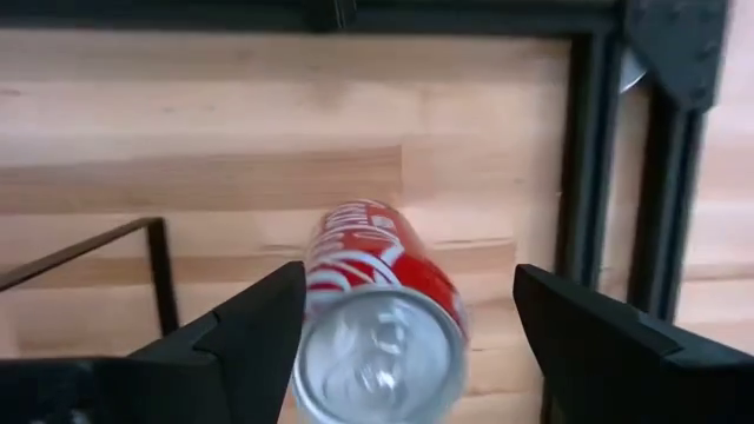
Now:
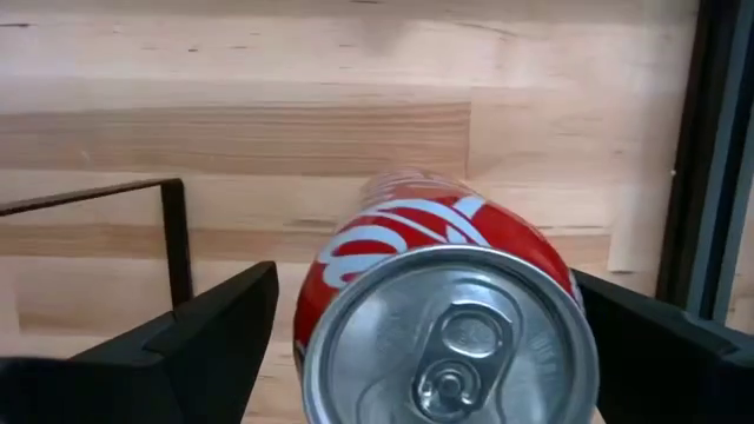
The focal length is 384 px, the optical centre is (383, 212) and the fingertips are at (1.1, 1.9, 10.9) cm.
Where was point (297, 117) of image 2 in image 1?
[262, 162]
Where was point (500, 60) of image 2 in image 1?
[422, 113]
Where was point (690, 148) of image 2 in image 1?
[568, 178]
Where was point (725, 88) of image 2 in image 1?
[586, 136]
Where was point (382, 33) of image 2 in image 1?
[329, 94]
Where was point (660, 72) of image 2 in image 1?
[545, 120]
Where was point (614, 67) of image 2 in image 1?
[511, 116]
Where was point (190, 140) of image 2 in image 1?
[169, 185]
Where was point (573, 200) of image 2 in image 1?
[485, 219]
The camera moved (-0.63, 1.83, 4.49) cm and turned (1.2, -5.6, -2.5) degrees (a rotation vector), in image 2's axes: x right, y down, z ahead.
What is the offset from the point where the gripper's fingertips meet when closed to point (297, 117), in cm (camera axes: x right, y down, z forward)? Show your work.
In image 1: (262, 162)
Lens distortion: small
Corrected for the turn = (262, 162) rotated by (-1.2, 5.6, 2.5) degrees = (304, 167)
Disparity in y = 167 - 117 = 50 px
Pixels from centre = 167 - 212 = -45 px
Depth = (focal length * move down - pixels from centre * move ahead) / disparity = (384 * 1.83 - (-45) * 4.49) / 50 = (702.72 - (-202.05)) / 50 = 904.77 / 50 = 18.1 cm
Right of the camera = (x - centre x) * depth / focal length = (297 - 383) * 18.1 / 384 = -4.1 cm
Down from the camera = (y - centre y) * depth / focal length = (117 - 212) * 18.1 / 384 = -4.5 cm
From the fingertips = (right, down, depth) - fingertips = (-4.1, -4.5, 18.1) - (1.1, 1.9, 10.9) = (-5.2, -6.4, 7.2) cm
If I closed now, would that point be between the fingertips? no
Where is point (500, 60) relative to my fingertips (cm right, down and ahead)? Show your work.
In image 1: (422, 113)
Lens distortion: small
Corrected for the turn = (422, 113) rotated by (-1.2, 5.6, 2.5) degrees = (464, 123)
Disparity in y = 123 - 60 = 63 px
Pixels from centre = 123 - 212 = -89 px
Depth = (focal length * move down - pixels from centre * move ahead) / disparity = (384 * 1.83 - (-89) * 4.49) / 63 = (702.72 - (-399.61)) / 63 = 1102.33 / 63 = 17.5 cm
Right of the camera = (x - centre x) * depth / focal length = (500 - 383) * 17.5 / 384 = 5.3 cm
Down from the camera = (y - centre y) * depth / focal length = (60 - 212) * 17.5 / 384 = -6.9 cm
From the fingertips = (right, down, depth) - fingertips = (5.3, -6.9, 17.5) - (1.1, 1.9, 10.9) = (4.2, -8.8, 6.6) cm
If I closed now, would that point be between the fingertips? no
